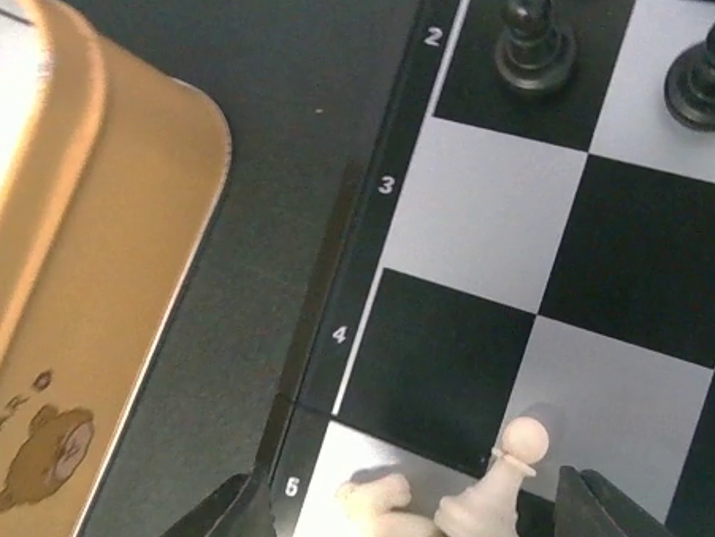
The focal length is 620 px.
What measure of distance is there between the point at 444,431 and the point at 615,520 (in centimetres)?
5.0

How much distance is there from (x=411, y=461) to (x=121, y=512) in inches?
3.32

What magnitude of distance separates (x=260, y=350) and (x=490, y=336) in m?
0.06

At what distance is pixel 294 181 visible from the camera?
15.1 cm

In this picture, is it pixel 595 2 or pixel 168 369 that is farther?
pixel 168 369

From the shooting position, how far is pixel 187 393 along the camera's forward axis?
155 mm

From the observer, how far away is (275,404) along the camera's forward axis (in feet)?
0.43

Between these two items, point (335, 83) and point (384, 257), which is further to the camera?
point (335, 83)

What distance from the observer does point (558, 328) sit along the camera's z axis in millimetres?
112

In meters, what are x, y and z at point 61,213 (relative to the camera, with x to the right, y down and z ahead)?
(-0.054, -0.010, 0.116)

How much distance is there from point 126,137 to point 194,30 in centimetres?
5.7

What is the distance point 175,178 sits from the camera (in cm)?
14.0

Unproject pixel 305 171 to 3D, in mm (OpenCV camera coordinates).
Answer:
(-12, -23, 150)

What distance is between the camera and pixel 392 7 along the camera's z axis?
147 mm

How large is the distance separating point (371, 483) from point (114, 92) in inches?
3.46

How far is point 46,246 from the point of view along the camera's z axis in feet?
0.38

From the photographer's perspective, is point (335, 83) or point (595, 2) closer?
point (595, 2)

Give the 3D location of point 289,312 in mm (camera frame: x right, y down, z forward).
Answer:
(-16, 11, 148)

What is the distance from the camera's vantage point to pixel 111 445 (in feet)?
0.52

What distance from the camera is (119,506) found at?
159mm

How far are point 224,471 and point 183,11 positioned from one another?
11.8 cm
